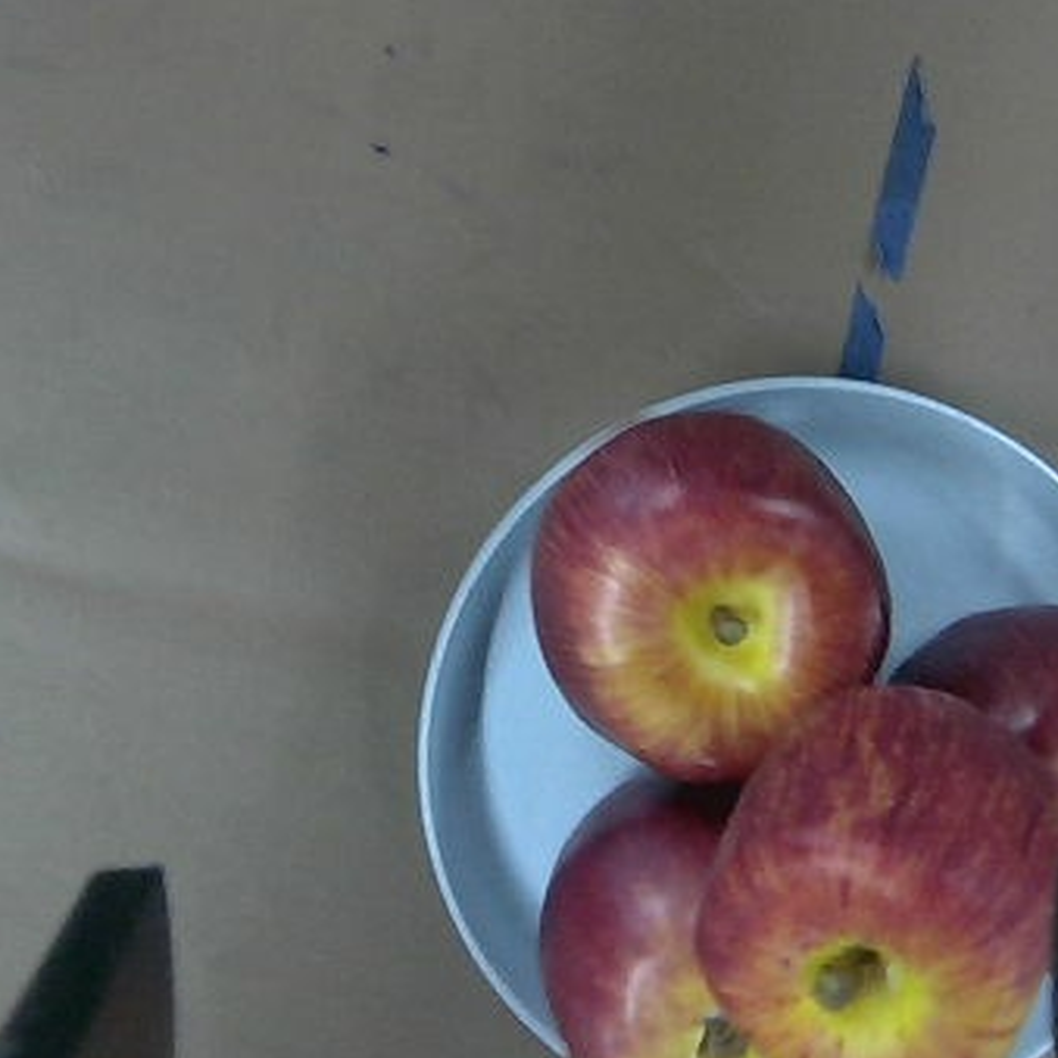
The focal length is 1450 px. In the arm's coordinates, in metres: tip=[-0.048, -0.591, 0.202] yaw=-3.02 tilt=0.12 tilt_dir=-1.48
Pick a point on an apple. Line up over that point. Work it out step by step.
Apple: at (710, 572)
Going straight down, the gripper lands at: (559, 665)
Gap right in the image: about 0.031 m
Gap up in the image: about 0.019 m
Image right, in the arm's axes = (cos(yaw), sin(yaw)) = (cos(-3.02), sin(-3.02)) = (-0.993, -0.121)
Image up, in the arm's axes = (-sin(yaw), cos(yaw)) = (0.121, -0.993)
Move = gap right * image right + gap up * image up = 0.031 * (-0.993, -0.121) + 0.019 * (0.121, -0.993) = (-0.028, -0.023) m
Target = tip + move = (-0.048, -0.591) + (-0.028, -0.023) = (-0.076, -0.614) m
Distance to move = sqrt((-0.028)^2 + (-0.023)^2) = 0.036 m
Lined up before the move (within 0.02 m)? 0.036 >= 0.02, so no
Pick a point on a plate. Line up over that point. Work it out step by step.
Plate: at (978, 525)
Going straight down, the gripper lands at: (559, 665)
Gap right in the image: about 0.105 m
Gap up in the image: about 0.022 m
Image right, in the arm's axes = (cos(yaw), sin(yaw)) = (cos(-3.02), sin(-3.02)) = (-0.993, -0.121)
Image up, in the arm's axes = (-sin(yaw), cos(yaw)) = (0.121, -0.993)
Move = gap right * image right + gap up * image up = 0.105 * (-0.993, -0.121) + 0.022 * (0.121, -0.993) = (-0.102, -0.035) m
Target = tip + move = (-0.048, -0.591) + (-0.102, -0.035) = (-0.150, -0.626) m
Distance to move = sqrt((-0.102)^2 + (-0.035)^2) = 0.108 m
Lined up before the move (within 0.02 m)? 0.108 >= 0.02, so no
